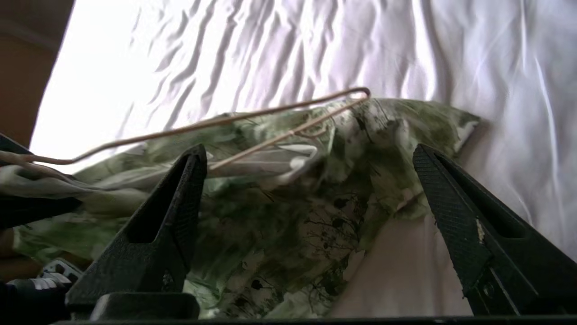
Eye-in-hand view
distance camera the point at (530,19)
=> 35.2 cm
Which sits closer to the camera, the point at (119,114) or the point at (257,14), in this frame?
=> the point at (257,14)
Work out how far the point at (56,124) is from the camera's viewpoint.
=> 67.1 cm
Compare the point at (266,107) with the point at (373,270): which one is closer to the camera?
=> the point at (373,270)
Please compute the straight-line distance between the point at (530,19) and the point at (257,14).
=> 39.7 cm
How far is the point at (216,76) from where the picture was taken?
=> 55.1 cm
